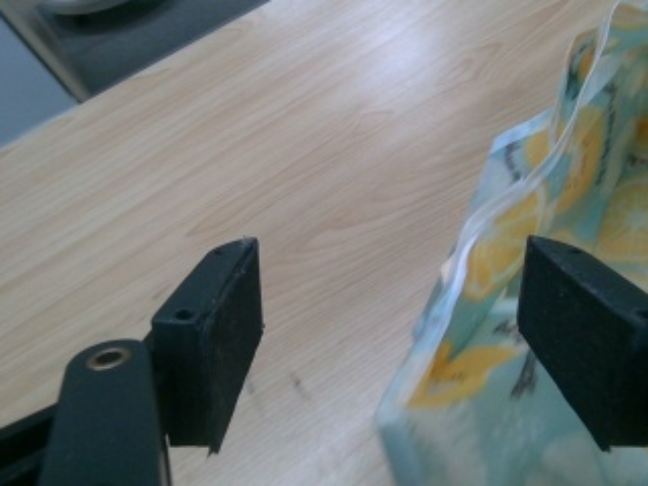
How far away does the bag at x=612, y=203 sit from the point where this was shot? ~213 millimetres
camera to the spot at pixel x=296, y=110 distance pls ~316 millimetres
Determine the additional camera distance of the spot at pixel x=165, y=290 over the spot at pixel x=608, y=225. ~50 millimetres
